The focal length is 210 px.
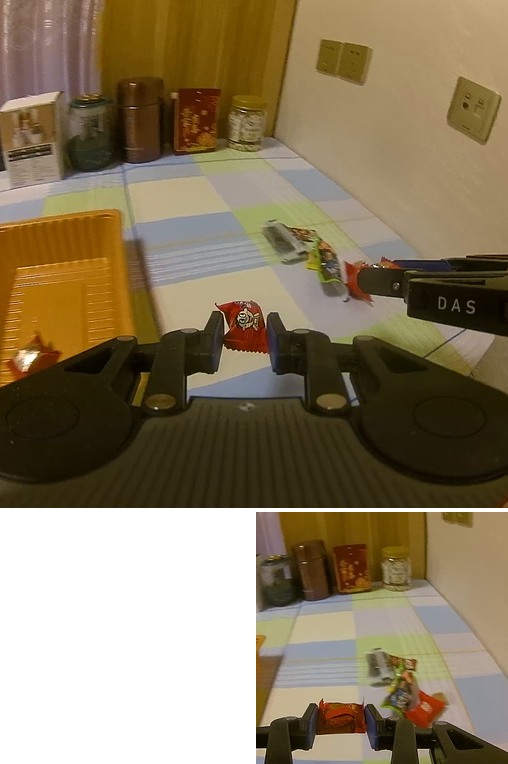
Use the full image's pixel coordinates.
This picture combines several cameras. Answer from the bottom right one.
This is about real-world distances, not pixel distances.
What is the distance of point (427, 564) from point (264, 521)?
125.3cm

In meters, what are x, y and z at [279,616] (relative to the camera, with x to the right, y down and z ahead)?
(-0.314, -0.071, 0.618)

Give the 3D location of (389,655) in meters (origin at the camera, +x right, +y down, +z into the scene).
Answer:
(0.015, 0.035, 0.430)

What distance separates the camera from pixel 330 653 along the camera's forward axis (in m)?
0.455

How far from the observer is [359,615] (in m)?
0.596

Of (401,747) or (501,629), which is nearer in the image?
(401,747)

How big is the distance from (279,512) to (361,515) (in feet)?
0.926

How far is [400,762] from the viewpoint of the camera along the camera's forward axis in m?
0.062

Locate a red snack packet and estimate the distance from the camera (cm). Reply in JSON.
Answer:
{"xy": [342, 717], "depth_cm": 12.6}

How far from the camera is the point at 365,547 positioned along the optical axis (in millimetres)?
638

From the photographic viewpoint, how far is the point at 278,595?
651 mm

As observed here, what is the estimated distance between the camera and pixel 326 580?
0.683m

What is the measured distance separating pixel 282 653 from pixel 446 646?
373mm

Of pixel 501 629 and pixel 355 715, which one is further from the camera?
pixel 501 629

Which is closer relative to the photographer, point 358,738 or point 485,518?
point 358,738

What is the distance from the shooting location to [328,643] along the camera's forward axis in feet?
1.607

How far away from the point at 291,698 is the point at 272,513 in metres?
1.471

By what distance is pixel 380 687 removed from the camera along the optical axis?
375mm
